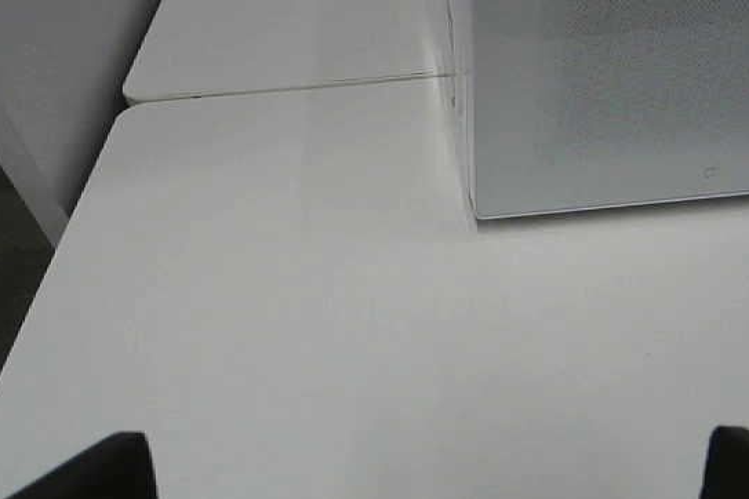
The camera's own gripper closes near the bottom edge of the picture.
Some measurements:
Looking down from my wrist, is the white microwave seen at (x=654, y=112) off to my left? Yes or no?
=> no
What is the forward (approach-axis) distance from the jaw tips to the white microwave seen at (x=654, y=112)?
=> Roughly 360 millimeters ahead of the tips.
